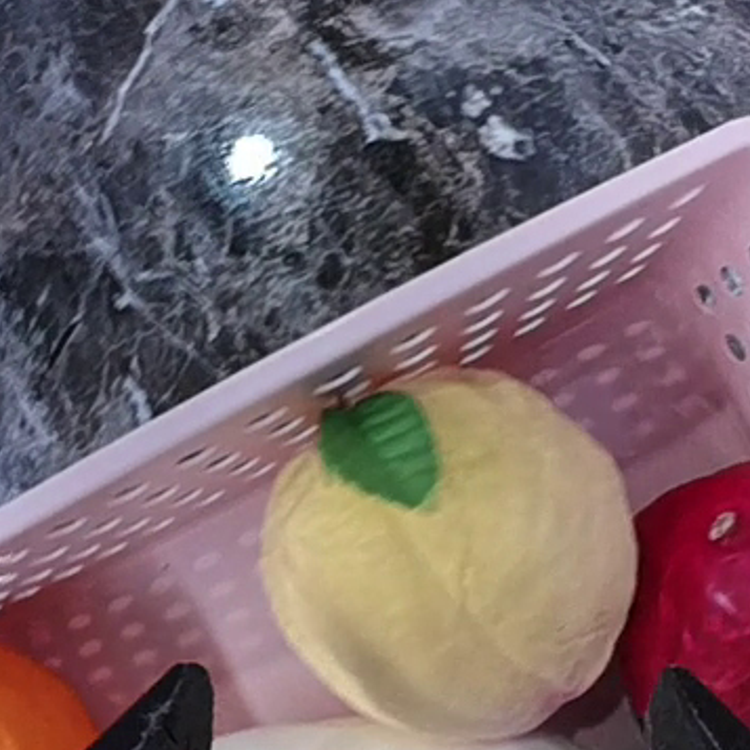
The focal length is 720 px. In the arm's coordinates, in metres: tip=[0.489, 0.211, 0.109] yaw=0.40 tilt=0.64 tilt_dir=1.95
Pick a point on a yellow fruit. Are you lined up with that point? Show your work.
Yellow fruit: at (448, 551)
Going straight down, the gripper lands at: (429, 674)
Offset right in the image ≈ 0.004 m
Offset up in the image ≈ 0.021 m
Image right, in the arm's axes = (cos(yaw), sin(yaw)) = (cos(0.40), sin(0.40)) = (0.921, 0.389)
Image up, in the arm's axes = (-sin(yaw), cos(yaw)) = (-0.389, 0.921)
Move = offset right × image right + offset up × image up = 0.004 × (0.921, 0.389) + 0.021 × (-0.389, 0.921) = (-0.004, 0.021) m
Target = tip + move = (0.489, 0.211) + (-0.004, 0.021) = (0.485, 0.232) m
Distance to move = √((-0.004)² + 0.021²) = 0.021 m
Lined up (within 0.02 m)? 0.021 ≥ 0.02, so no
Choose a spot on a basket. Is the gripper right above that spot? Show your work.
Basket: at (700, 278)
Going straight down, the gripper lands at: (429, 674)
Offset right in the image ≈ 0.069 m
Offset up in the image ≈ 0.081 m
Image right, in the arm's axes = (cos(yaw), sin(yaw)) = (cos(0.40), sin(0.40)) = (0.921, 0.389)
Image up, in the arm's axes = (-sin(yaw), cos(yaw)) = (-0.389, 0.921)
Move = offset right × image right + offset up × image up = 0.069 × (0.921, 0.389) + 0.081 × (-0.389, 0.921) = (0.032, 0.101) m
Target = tip + move = (0.489, 0.211) + (0.032, 0.101) = (0.521, 0.312) m
Distance to move = √(0.032² + 0.101²) = 0.106 m
Lined up (within 0.02 m)? 0.106 ≥ 0.02, so no
